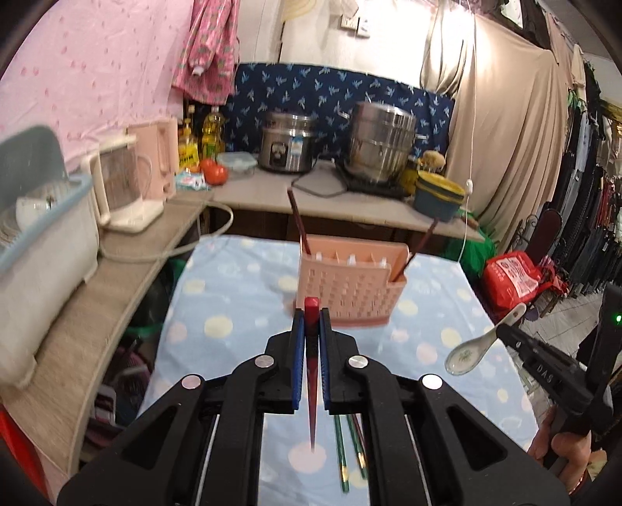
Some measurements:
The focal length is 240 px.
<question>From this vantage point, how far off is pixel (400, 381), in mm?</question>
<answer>Around 75 mm.</answer>
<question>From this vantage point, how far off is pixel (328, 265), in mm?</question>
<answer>Around 344 mm.</answer>
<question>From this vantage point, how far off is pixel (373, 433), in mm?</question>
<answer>Around 50 mm.</answer>
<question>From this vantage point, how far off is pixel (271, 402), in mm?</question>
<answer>Around 67 mm.</answer>
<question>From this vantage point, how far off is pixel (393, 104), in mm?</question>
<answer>Around 1021 mm.</answer>
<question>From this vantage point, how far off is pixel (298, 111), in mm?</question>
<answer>Around 1057 mm.</answer>
